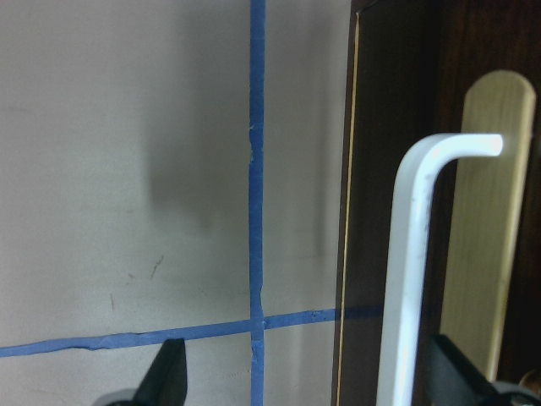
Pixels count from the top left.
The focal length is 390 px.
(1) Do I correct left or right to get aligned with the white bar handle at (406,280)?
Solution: Pretty sure it's right.
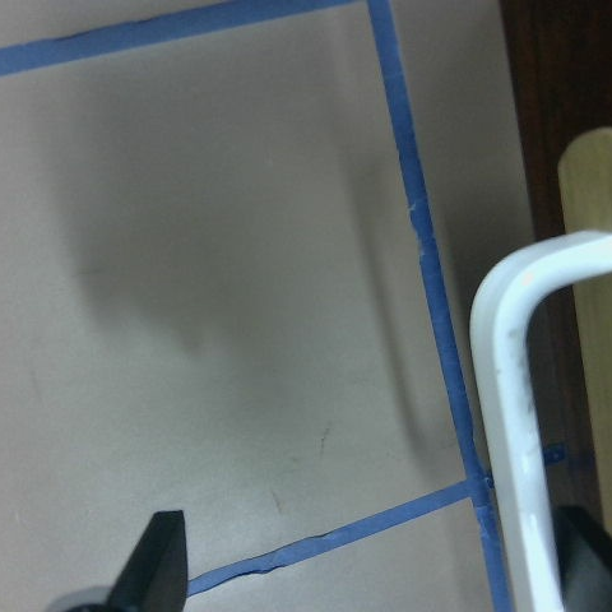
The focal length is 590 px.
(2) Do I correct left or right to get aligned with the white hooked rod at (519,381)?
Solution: Pretty sure it's right.
